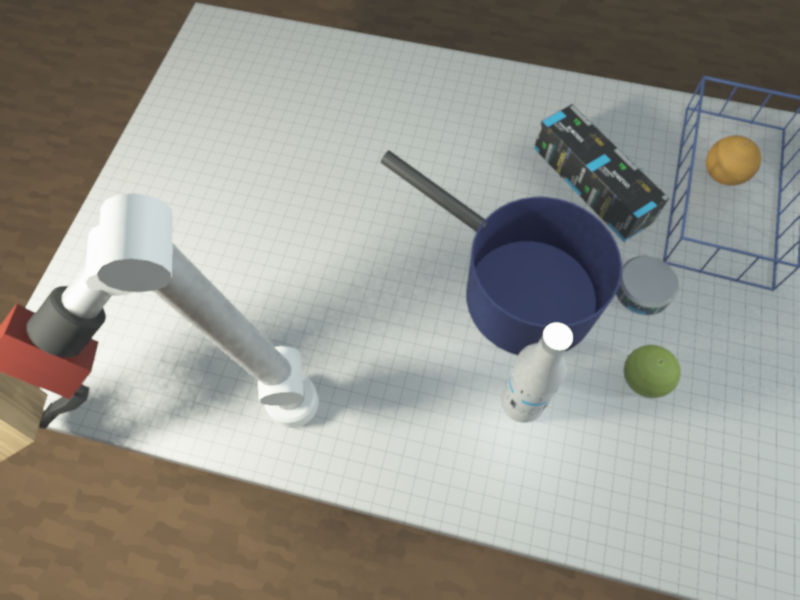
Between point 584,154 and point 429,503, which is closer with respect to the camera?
point 429,503

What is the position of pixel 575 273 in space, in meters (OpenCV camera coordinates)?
(0.264, -0.040, 1.000)

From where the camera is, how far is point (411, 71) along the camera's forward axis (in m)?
1.19

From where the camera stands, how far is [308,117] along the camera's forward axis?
1139mm

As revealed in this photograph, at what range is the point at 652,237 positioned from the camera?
40.62 inches

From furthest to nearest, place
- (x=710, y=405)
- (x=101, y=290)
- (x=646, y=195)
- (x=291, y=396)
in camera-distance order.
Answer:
(x=646, y=195) > (x=710, y=405) > (x=291, y=396) > (x=101, y=290)

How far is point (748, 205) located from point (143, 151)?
3.241 feet

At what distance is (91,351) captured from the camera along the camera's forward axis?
772mm

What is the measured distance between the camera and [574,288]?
98.9 centimetres

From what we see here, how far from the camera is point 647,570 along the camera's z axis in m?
0.82

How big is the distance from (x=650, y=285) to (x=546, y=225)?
17.1 cm

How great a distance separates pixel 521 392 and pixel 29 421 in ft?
1.92

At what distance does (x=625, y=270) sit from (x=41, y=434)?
1.33 m

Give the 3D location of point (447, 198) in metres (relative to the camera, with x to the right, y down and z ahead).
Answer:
(0.065, -0.140, 0.914)

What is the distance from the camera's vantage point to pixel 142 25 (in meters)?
2.11

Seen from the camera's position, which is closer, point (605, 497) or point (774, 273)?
point (605, 497)

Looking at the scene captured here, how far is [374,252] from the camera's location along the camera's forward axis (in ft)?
3.35
